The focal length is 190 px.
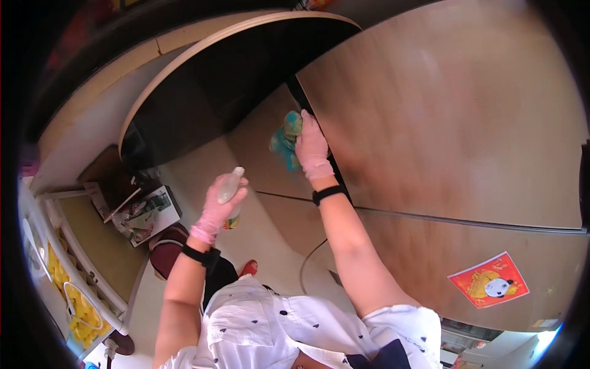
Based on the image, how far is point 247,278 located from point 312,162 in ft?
1.24

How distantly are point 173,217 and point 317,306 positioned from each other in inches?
27.71

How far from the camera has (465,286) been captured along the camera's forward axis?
32.4 cm

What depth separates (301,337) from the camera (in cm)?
20.0

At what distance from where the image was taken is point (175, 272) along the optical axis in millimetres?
287

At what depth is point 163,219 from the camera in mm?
633

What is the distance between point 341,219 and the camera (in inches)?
15.25

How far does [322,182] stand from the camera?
1.420 feet

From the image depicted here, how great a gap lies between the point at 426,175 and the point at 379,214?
0.611 feet

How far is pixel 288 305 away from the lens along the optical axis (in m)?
0.27

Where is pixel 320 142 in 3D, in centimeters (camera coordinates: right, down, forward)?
(3.5, -10.8, 44.8)

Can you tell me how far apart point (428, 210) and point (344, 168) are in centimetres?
22.9

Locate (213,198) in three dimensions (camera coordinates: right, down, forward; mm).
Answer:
(-192, 23, 361)

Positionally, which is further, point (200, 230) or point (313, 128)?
point (313, 128)

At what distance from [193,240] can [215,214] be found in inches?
2.86

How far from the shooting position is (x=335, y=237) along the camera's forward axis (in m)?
0.39

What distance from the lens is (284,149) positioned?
0.52 meters

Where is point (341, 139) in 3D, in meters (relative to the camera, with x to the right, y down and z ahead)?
(0.082, -0.111, 0.422)

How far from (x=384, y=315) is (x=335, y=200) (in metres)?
0.26
